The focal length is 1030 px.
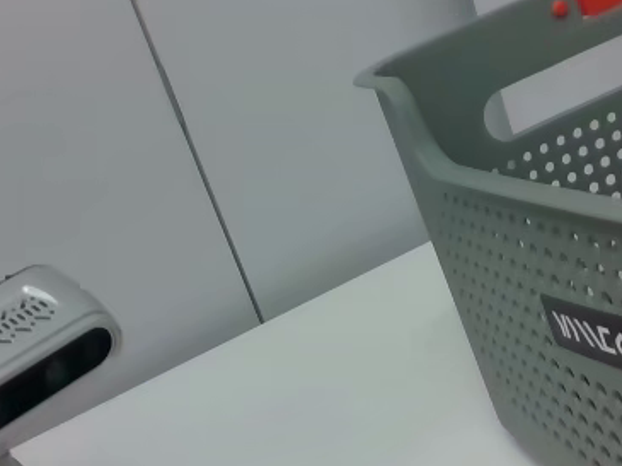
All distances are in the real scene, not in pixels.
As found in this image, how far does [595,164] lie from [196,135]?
1.200 ft

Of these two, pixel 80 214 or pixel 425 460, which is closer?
pixel 425 460

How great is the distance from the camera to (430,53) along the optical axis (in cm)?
52.7

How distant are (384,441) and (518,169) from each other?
6.57 inches

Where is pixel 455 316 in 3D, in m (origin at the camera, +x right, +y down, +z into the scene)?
(0.098, 0.057, 0.708)

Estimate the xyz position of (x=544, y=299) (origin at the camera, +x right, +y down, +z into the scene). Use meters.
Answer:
(0.087, 0.025, 0.393)

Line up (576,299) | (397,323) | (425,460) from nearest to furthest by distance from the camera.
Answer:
(576,299)
(425,460)
(397,323)

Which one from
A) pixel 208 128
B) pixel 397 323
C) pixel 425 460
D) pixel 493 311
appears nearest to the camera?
pixel 493 311

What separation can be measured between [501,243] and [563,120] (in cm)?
17.5

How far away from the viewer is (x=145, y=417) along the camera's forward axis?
2.436 ft

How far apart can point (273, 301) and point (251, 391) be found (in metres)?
0.175

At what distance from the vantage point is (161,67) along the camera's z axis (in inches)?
32.28

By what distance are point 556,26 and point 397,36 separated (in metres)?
0.339

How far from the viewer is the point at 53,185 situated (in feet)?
2.637

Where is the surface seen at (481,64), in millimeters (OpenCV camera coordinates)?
(87, -86, 539)

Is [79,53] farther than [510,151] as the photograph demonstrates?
Yes

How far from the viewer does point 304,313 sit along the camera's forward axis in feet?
2.714

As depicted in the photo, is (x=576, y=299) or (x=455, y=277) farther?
(x=455, y=277)

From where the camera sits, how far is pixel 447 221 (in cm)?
45.9

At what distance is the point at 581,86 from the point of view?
826mm

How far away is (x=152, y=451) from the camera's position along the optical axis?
0.682m

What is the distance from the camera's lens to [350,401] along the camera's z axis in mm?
643

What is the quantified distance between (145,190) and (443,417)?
0.353 m
